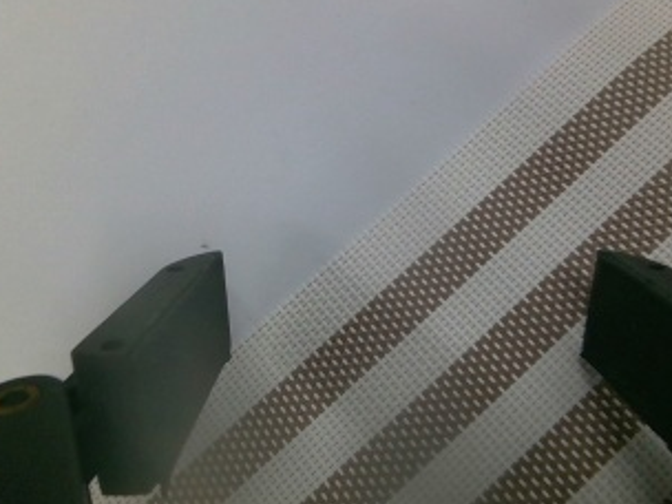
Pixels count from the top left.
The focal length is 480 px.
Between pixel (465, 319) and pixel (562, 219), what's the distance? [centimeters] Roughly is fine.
3

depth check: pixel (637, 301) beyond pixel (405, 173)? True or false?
false

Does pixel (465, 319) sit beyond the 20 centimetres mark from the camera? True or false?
false

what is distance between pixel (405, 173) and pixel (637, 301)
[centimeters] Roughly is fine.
6

